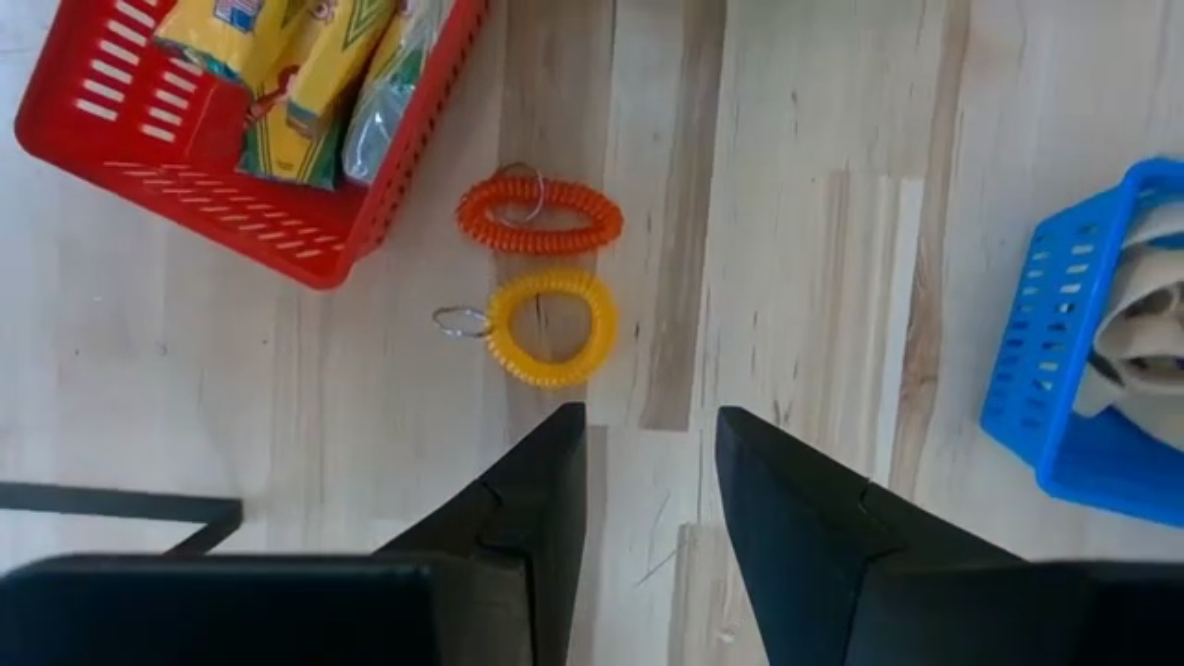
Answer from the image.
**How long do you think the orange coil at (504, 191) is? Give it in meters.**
0.065 m

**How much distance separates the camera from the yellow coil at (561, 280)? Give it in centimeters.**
24.5 cm

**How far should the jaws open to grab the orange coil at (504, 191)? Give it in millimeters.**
30 mm

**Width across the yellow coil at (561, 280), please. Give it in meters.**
0.051 m

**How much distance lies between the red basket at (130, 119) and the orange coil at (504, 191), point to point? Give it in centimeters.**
13.6 cm

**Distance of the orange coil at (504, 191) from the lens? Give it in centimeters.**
23.7 cm

